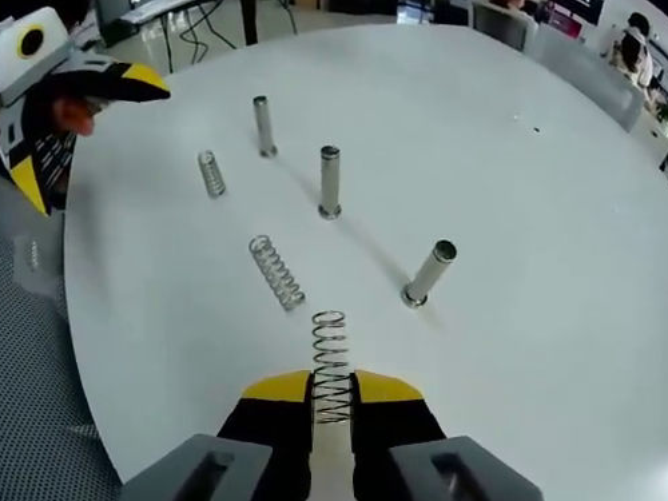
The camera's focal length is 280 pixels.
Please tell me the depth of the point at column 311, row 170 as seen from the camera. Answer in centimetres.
23.6 centimetres
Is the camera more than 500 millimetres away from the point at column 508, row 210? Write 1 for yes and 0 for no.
0
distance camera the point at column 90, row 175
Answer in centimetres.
24.2 centimetres
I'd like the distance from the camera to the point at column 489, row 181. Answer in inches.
9.5 inches
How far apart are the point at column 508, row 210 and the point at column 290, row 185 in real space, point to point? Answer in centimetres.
19.6 centimetres
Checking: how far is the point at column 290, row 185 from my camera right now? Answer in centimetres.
22.6 centimetres
